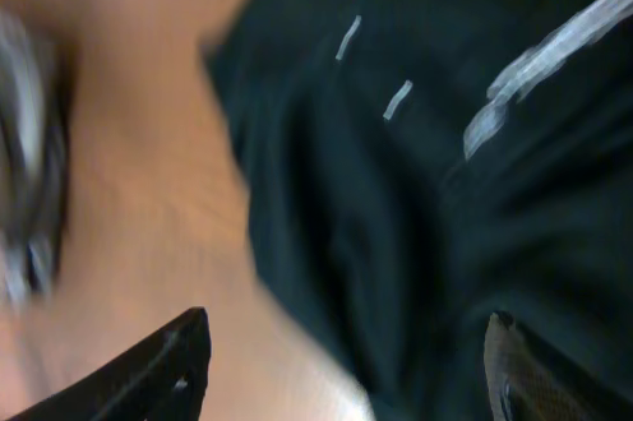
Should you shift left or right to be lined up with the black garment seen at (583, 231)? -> Right
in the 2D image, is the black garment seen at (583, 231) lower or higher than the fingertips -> Higher
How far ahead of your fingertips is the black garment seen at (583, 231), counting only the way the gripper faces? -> 8.4 cm
